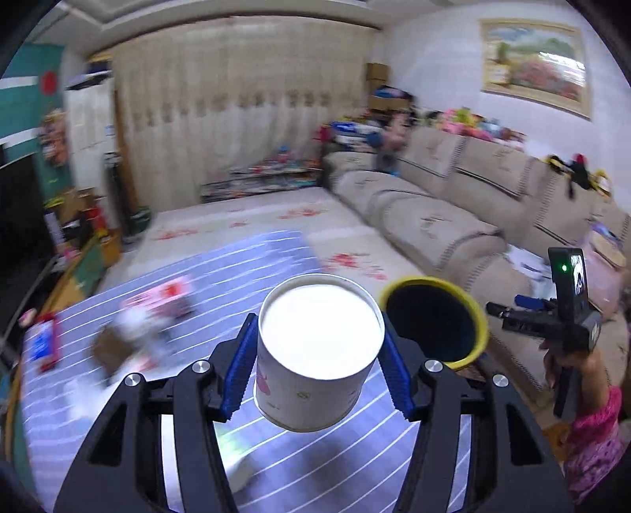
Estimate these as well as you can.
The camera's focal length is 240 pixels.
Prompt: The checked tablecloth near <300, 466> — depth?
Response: Estimated at 18.2 centimetres.

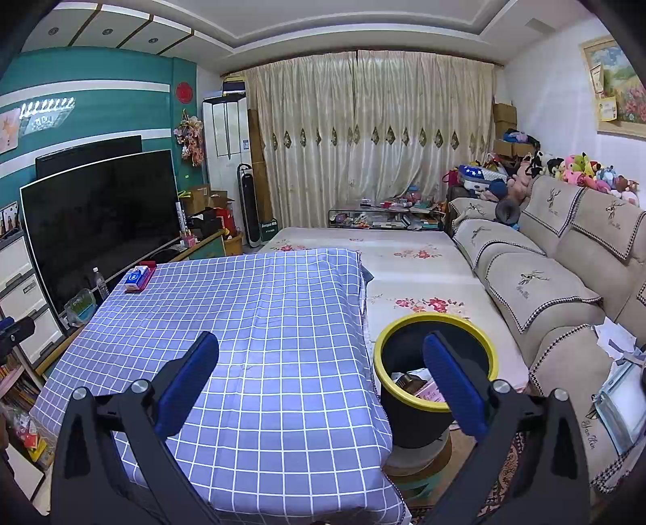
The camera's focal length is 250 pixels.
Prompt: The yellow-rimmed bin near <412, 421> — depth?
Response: Estimated at 34.0 centimetres.

